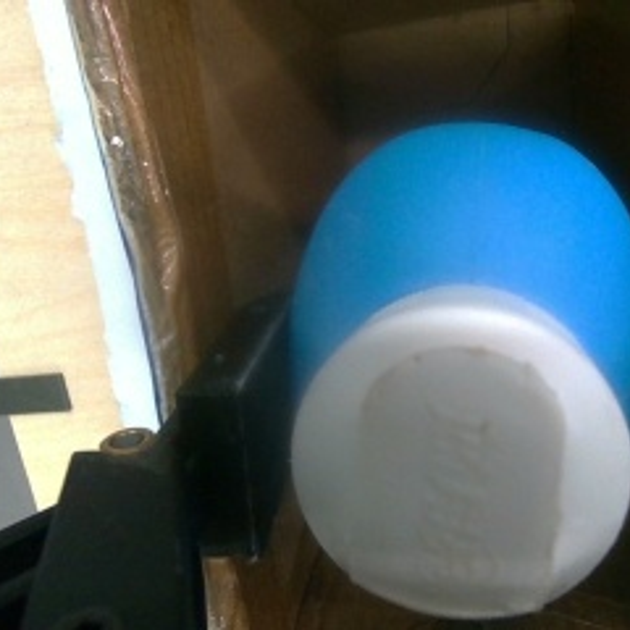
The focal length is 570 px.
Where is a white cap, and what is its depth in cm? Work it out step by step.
Pixel: (463, 444)
Edge pixels: (359, 332), (566, 590)
Size in the image = √((566 − 359)² + (590 − 332)²) = 331 px
Real size ≈ 4.2 cm
Depth = focal length × real size ÷ size in the image = 570 × 4.2 ÷ 331 = 7.2 cm
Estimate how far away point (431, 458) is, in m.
0.068
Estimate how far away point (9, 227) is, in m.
0.274
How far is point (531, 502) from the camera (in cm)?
6.8
